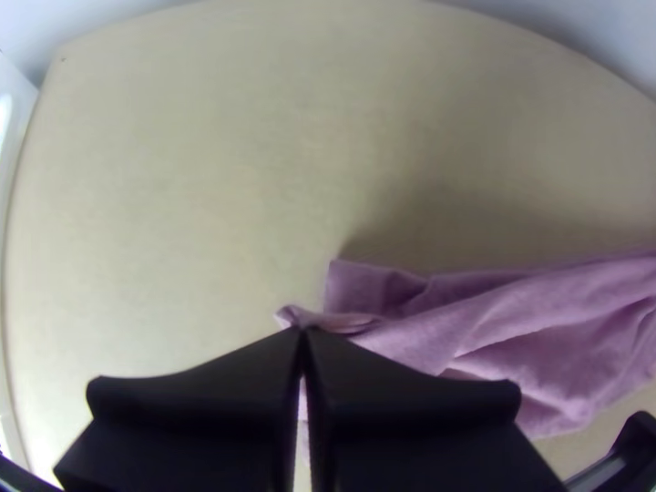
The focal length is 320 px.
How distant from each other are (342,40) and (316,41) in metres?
0.020

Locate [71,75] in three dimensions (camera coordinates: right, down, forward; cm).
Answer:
(-24.4, -17.1, 19.4)

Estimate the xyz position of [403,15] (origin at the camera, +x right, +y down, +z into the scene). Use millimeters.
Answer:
(69, -198, 212)

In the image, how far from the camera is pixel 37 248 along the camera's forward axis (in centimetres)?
17.1

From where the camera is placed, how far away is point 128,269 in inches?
6.83

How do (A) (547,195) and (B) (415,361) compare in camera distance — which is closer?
(B) (415,361)

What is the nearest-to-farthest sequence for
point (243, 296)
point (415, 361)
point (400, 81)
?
point (415, 361) < point (243, 296) < point (400, 81)

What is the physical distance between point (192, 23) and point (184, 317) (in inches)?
9.51

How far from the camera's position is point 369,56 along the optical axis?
20.3 cm

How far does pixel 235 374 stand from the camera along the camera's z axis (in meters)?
0.058

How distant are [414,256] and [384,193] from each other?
4.2cm

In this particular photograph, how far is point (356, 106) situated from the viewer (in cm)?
19.5

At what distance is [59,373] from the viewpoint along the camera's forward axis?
0.159m

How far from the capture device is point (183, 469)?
0.029m

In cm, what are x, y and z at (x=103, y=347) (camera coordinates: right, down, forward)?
(-15.1, 6.9, 16.5)

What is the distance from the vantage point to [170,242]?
0.582 ft

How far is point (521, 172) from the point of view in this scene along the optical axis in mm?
196

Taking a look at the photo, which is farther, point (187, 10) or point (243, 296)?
point (187, 10)

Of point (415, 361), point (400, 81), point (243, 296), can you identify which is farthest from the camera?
point (400, 81)

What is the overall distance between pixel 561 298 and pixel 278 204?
0.182 metres

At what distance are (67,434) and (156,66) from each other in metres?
0.310

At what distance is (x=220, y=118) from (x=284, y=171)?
60 millimetres
